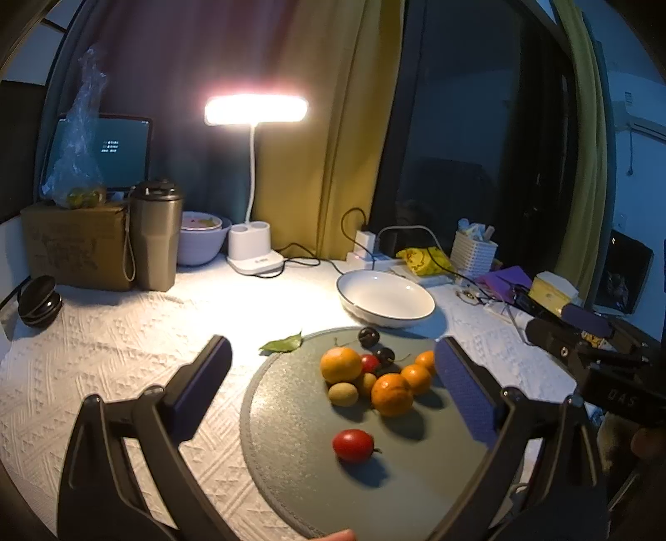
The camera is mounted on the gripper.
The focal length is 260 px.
(1) Estimate the extra distance from the camera to the surface at (386, 288) compared with the round mat at (291, 479). Give it in cm. Just the number.
Solution: 34.5
(2) What's the depth to the surface at (257, 264)? Give it in cm. Just the number.
Solution: 48.1
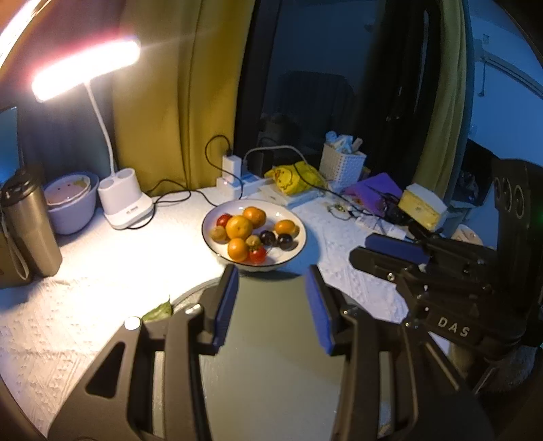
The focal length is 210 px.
(3) Estimate the extra distance from the camera to the surface at (102, 275) compared with the surface at (429, 317). Give it in cm. Just the number.
Solution: 15.9
(4) What's the depth to the surface at (391, 165)? Give it in cm. Just the number.
Solution: 99.0
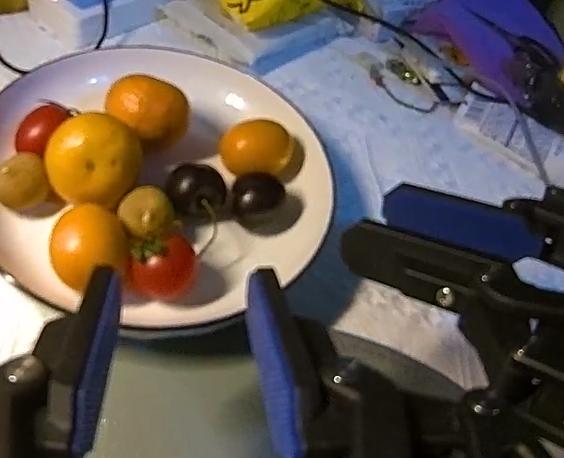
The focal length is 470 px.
(5) What's the depth to the white plate at (289, 117)? Give it in cm. Just the number.
Solution: 25.4
